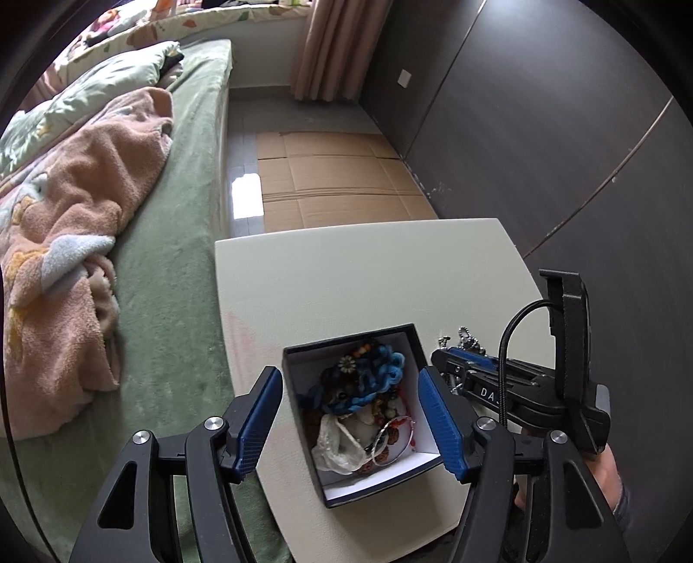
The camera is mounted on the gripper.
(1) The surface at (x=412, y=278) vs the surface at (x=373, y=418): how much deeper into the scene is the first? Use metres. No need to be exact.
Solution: ~0.10 m
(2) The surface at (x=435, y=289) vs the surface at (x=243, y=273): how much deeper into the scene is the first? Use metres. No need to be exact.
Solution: ~0.05 m
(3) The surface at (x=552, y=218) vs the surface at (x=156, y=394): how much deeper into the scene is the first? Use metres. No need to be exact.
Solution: ~0.38 m
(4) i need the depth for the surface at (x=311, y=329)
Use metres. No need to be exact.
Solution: ~0.25 m
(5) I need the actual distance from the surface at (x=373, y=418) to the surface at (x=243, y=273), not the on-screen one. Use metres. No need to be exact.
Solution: ~0.18 m
